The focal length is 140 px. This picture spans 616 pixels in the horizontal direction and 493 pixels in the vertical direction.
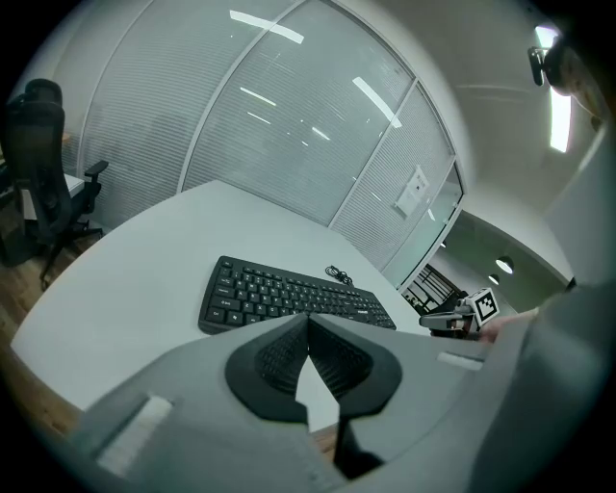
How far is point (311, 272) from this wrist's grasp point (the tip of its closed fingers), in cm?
33.6

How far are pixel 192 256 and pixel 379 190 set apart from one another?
4.267 ft

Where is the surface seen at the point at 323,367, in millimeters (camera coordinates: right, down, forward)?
(11, 92, 89)

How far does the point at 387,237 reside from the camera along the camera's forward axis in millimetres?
1437

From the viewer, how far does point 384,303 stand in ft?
1.57

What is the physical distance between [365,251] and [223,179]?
4.460 feet

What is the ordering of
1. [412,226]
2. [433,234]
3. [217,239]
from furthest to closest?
[433,234], [412,226], [217,239]

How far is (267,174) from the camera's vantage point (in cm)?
83.7

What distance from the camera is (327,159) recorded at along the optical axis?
890 millimetres

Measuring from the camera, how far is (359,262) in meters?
0.77

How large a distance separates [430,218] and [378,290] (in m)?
1.68

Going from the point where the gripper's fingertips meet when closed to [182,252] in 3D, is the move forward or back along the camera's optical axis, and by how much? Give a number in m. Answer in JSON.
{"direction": "forward", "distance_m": 0.135}

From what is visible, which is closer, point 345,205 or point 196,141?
point 196,141

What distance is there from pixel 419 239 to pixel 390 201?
88.6 cm

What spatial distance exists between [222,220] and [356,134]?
3.309 ft

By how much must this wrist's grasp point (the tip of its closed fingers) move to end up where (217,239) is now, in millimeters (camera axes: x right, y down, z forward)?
(-254, -67, 239)

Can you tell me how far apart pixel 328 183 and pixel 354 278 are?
2.338 ft

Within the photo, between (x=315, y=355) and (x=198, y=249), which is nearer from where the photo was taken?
(x=315, y=355)

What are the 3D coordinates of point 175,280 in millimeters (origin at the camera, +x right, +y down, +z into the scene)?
(-225, 61, 190)

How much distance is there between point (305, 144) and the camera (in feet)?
2.65

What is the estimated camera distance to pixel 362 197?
111.5cm

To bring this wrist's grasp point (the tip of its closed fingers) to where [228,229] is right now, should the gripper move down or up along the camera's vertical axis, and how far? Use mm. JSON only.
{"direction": "up", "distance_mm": 99}

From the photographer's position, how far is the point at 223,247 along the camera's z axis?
33.4cm

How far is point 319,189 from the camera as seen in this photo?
3.218ft

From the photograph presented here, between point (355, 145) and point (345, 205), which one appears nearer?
point (355, 145)

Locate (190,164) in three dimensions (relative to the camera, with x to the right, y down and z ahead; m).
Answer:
(-0.709, -0.476, 0.653)

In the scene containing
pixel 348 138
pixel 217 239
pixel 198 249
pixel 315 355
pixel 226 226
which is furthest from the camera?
pixel 348 138
